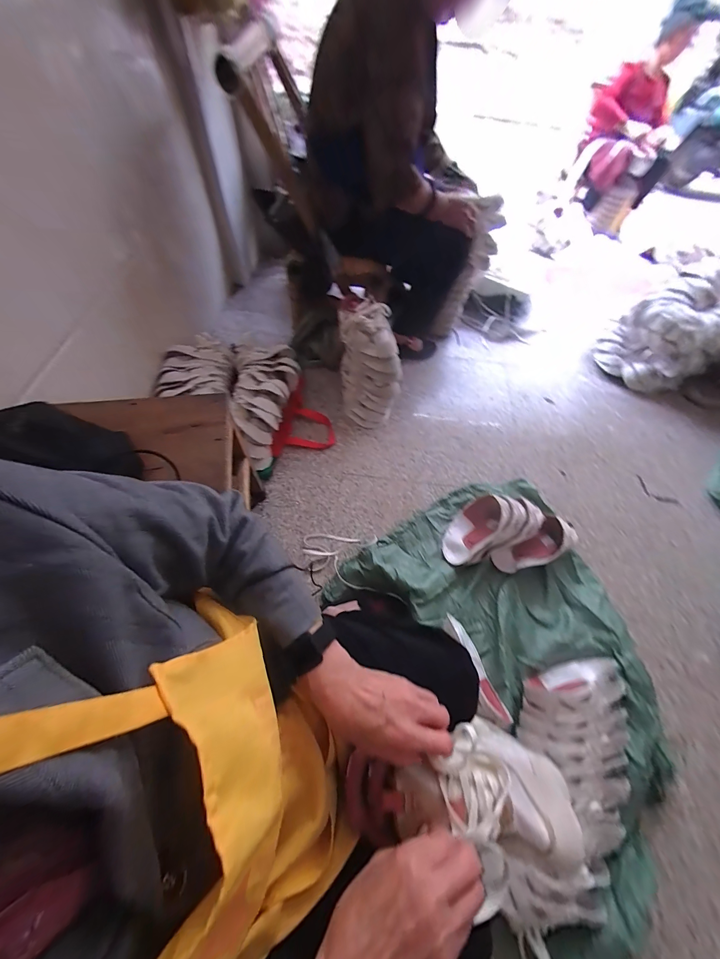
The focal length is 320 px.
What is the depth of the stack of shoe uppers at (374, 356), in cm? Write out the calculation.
Endpoints: (365, 298), (375, 428)
Actual span ≈ 40.7 cm
Apparent span = √((375 − 365)² + (428 − 298)²) = 130 px
Distance from the camera = focal length × actual span ÷ apparent span = 320 × 40.7 ÷ 130 = 100.2 cm
